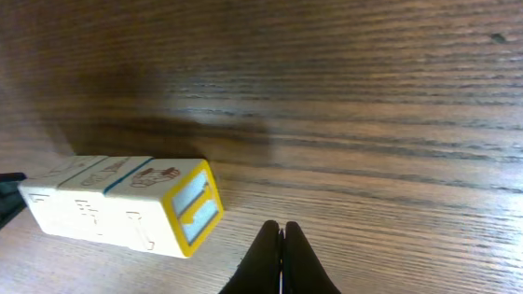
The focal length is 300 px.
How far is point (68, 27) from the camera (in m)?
0.133
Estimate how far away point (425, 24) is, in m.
0.083
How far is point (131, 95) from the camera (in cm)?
13.4
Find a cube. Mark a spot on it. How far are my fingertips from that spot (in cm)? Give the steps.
Where the fingertips would meet: at (279, 236), depth: about 9.5 cm
Cube: at (163, 201), depth: about 10.9 cm
Ahead = object depth - fingertip depth = 10.9 - 9.5 = 1.4 cm
Right of the fingertips: about -4.2 cm
Down from the fingertips: about -0.7 cm
Total distance = sqrt(ahead^2 + right^2 + down^2) = sqrt(1.4^2 + (-4.2)^2 + (-0.7)^2) = 4.5 cm
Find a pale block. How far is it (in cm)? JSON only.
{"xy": [36, 187], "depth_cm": 13.6}
